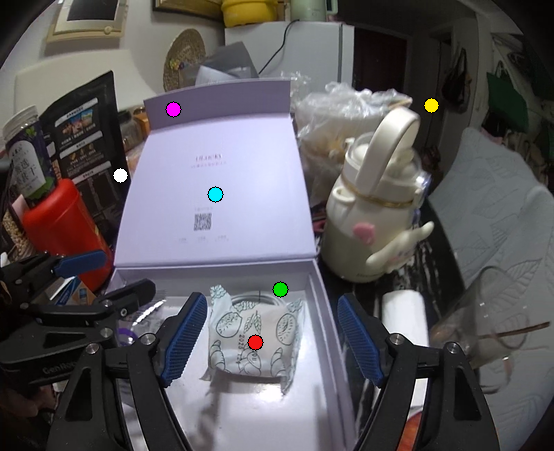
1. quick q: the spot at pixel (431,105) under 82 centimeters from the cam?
No
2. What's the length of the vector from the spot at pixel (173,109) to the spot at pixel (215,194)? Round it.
~17 centimeters
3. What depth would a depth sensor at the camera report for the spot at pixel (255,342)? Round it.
~15 centimeters
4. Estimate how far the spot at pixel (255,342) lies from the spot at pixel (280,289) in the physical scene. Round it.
~8 centimeters
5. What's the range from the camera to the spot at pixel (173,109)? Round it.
~25 centimeters
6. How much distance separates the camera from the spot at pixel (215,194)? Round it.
~22 centimeters
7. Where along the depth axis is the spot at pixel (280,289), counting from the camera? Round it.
~23 centimeters
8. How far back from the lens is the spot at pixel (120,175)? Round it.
~25 centimeters
